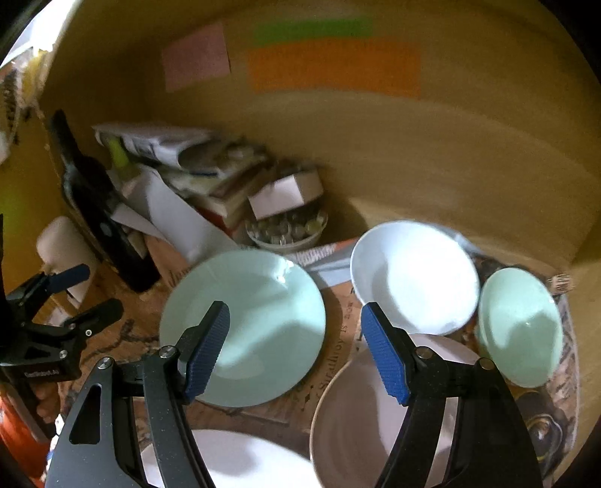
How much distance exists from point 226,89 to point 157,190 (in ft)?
0.562

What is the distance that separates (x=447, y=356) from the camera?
0.146 meters

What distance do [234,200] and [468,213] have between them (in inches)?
11.82

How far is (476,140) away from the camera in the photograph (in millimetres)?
172

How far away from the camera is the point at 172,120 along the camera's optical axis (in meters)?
0.334

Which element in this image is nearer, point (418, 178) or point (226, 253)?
point (418, 178)

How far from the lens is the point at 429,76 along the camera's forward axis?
0.507ft

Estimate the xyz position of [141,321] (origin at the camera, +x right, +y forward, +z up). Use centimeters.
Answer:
(-20.1, 24.8, -9.7)

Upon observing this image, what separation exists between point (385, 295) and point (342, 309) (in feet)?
0.179

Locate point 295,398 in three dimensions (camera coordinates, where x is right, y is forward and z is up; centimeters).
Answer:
(0.2, 17.9, -13.6)

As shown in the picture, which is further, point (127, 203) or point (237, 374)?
point (127, 203)

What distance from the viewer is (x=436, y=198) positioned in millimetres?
244

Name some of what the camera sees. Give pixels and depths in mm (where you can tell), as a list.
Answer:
- white plate [233, 462]
- mint bowl [522, 323]
- white bowl [413, 274]: 255 mm
- dark bottle [98, 210]: 207 mm
- pinkish bowl [357, 420]: 155 mm
- mint plate [259, 315]: 247 mm

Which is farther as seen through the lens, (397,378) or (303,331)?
(303,331)

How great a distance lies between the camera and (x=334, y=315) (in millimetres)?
240

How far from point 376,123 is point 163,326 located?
0.334 meters

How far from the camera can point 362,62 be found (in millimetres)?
177

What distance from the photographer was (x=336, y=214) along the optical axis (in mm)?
331
